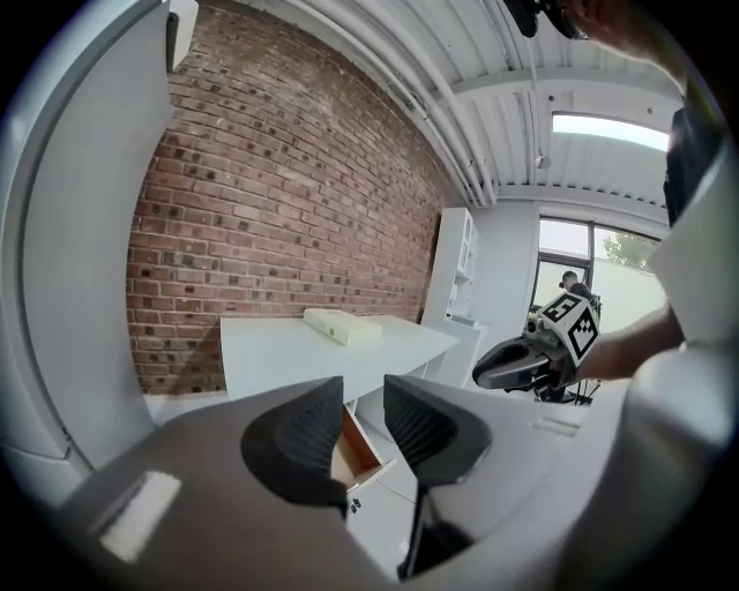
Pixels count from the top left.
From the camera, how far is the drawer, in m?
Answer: 0.42
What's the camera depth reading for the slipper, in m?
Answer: Not in the image
